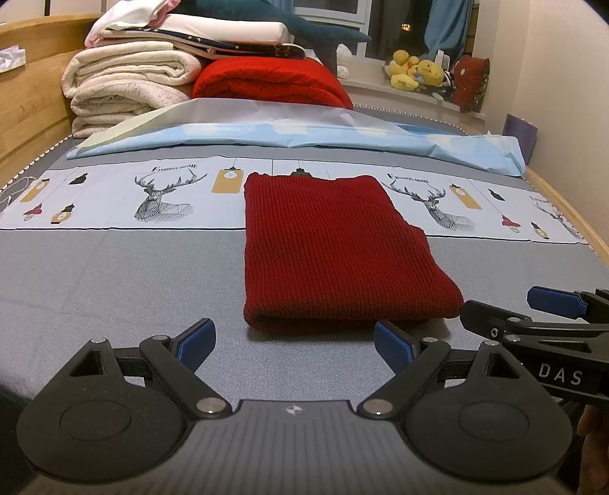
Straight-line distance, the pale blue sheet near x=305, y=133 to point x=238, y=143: 23 centimetres.
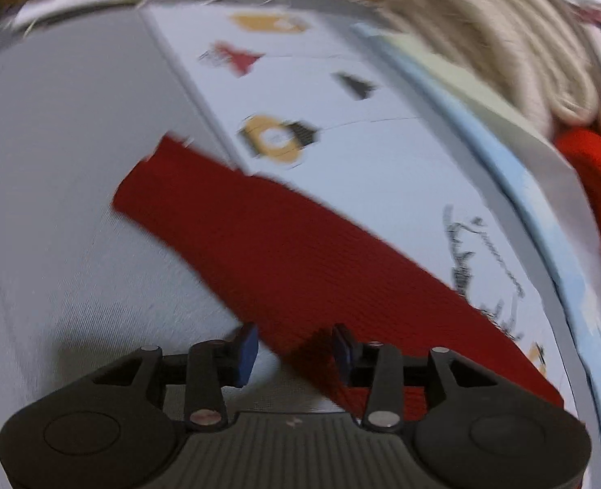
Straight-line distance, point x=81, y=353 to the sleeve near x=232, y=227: 12 centimetres.
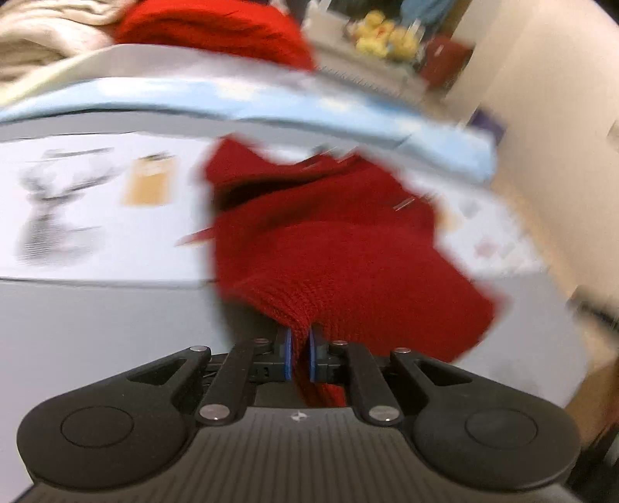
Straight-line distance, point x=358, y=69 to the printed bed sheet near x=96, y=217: 135 centimetres.
